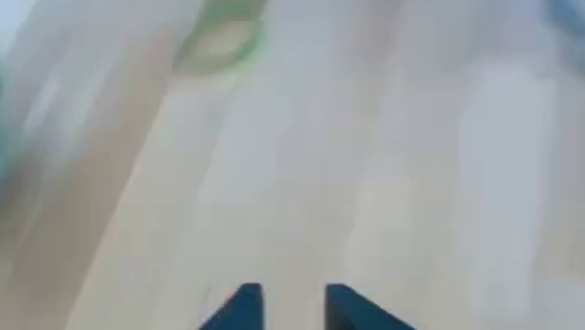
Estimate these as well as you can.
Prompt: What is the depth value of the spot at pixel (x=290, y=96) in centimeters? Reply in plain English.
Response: The range from the camera to the spot at pixel (x=290, y=96) is 34.7 centimeters.

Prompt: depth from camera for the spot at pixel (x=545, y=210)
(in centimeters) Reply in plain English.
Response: The spot at pixel (x=545, y=210) is at a depth of 29.7 centimeters.

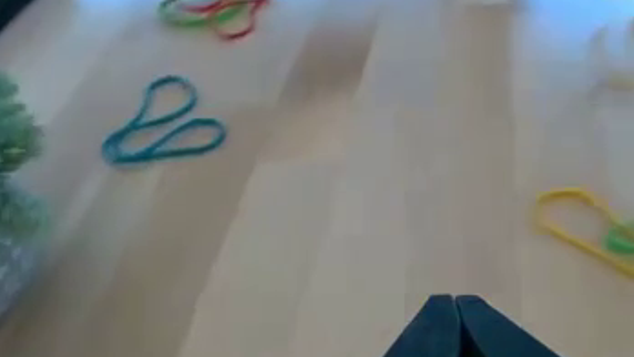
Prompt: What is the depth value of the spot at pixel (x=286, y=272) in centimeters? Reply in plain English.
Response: The range from the camera to the spot at pixel (x=286, y=272) is 27.3 centimeters.

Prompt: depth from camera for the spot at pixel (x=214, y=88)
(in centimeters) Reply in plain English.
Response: The spot at pixel (x=214, y=88) is at a depth of 38.8 centimeters.

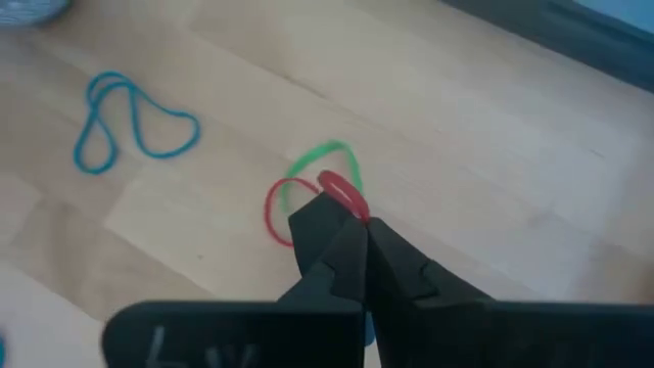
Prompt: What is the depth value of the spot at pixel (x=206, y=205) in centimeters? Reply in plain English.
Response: The range from the camera to the spot at pixel (x=206, y=205) is 20.8 centimeters.

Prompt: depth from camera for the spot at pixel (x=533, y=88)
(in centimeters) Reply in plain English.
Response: The spot at pixel (x=533, y=88) is at a depth of 21.8 centimeters.

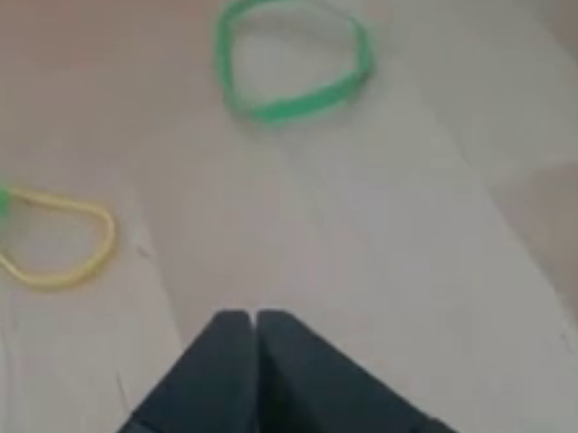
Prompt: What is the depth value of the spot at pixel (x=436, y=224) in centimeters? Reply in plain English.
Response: The range from the camera to the spot at pixel (x=436, y=224) is 23.8 centimeters.

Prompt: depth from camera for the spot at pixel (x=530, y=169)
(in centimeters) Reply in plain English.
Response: The spot at pixel (x=530, y=169) is at a depth of 24.8 centimeters.

